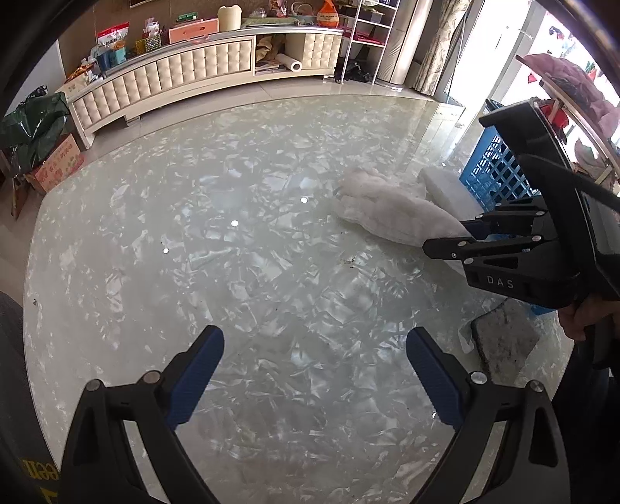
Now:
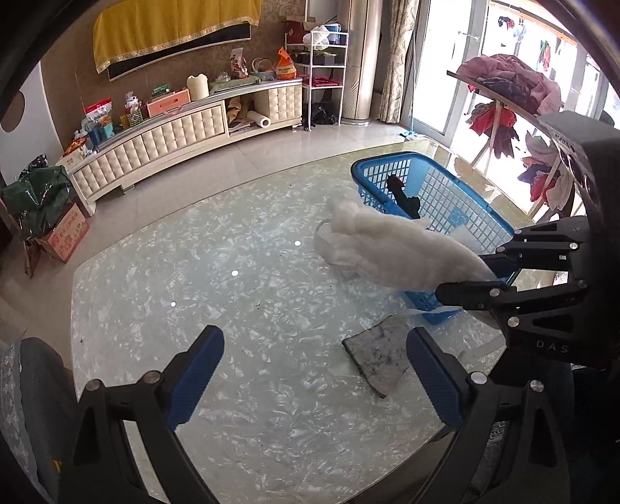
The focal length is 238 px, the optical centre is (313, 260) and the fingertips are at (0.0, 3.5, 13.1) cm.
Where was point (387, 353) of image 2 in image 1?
[509, 346]
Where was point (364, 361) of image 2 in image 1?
[490, 354]
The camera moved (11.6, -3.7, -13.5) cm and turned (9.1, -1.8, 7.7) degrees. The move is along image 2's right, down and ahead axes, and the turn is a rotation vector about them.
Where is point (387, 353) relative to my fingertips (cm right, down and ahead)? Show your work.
In image 1: (509, 346)
Lens distortion: too large to triangulate
Depth by eye ≈ 28.2 cm
Right of the camera ≈ 9.7 cm
Down from the camera ≈ 12.2 cm
From the fingertips = (right, down, depth) - fingertips = (9.7, 12.2, 28.2) - (0.0, 3.5, 13.1) = (9.7, 8.7, 15.1) cm
Would the fingertips close on that exact spot? no
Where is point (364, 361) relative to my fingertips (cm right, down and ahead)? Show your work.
In image 1: (490, 354)
Lens distortion: too large to triangulate
Depth by eye ≈ 27.4 cm
Right of the camera ≈ 6.4 cm
Down from the camera ≈ 12.8 cm
From the fingertips = (right, down, depth) - fingertips = (6.4, 12.8, 27.4) - (0.0, 3.5, 13.1) = (6.4, 9.3, 14.3) cm
Would the fingertips close on that exact spot? no
